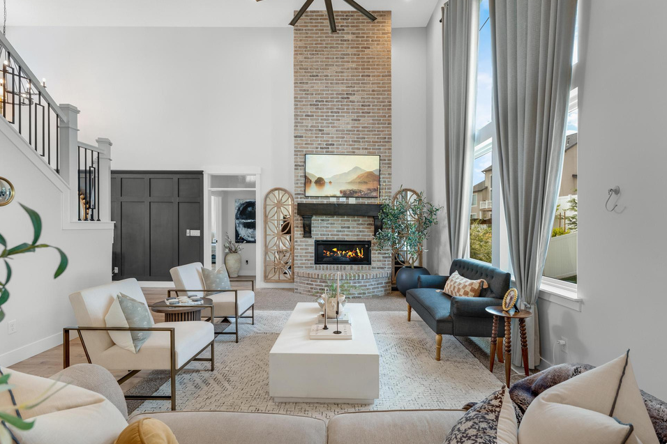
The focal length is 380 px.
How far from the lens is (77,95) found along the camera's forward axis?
24.4 feet

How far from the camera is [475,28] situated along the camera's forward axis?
15.7 feet

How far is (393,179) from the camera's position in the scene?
717cm

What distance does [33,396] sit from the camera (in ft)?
3.53

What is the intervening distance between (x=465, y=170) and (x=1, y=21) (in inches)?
350

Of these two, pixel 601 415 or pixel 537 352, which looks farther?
pixel 537 352

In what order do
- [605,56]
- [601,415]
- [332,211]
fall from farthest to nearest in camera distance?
[332,211] > [605,56] > [601,415]

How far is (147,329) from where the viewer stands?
251 centimetres

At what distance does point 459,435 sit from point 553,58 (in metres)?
2.86

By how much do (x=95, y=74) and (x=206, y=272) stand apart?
5520 mm

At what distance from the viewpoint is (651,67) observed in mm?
2150

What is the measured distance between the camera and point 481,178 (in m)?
5.10

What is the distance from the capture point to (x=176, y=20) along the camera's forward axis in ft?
23.3

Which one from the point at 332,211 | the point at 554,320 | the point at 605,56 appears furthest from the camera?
the point at 332,211

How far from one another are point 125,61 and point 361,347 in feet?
24.3

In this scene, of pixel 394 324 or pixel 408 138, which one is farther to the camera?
pixel 408 138

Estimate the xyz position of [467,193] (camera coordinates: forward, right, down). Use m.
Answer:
(5.07, 1.81, -0.38)

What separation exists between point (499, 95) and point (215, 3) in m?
5.22

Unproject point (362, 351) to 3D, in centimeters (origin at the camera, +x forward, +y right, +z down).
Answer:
(269, 21, 93)

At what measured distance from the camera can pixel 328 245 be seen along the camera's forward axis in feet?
23.0

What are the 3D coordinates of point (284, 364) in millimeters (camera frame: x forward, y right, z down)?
(2659, -345, 1007)

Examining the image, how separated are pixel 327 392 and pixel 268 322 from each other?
2.23 metres
